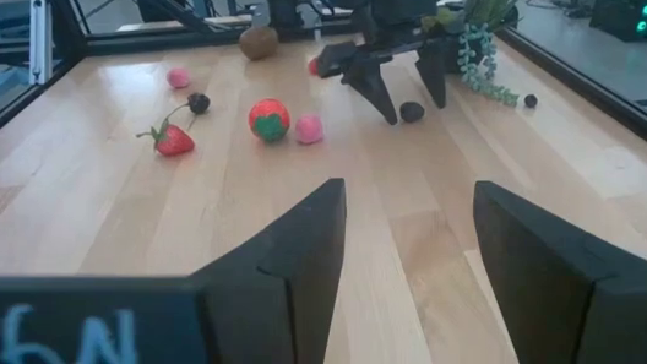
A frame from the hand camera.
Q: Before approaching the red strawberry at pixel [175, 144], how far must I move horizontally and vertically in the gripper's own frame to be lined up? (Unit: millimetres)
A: left: 204mm, down: 86mm
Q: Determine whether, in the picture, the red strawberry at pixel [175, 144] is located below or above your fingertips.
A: above
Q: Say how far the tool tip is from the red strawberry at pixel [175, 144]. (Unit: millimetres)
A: 353mm
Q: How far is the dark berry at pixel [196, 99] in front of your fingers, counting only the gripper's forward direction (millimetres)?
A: 361mm
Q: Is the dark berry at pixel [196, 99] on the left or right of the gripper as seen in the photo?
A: left
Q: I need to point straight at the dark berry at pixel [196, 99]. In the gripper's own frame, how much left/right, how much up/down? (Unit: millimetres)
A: left: 214mm, down: 63mm
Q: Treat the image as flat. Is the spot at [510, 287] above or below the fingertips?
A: below
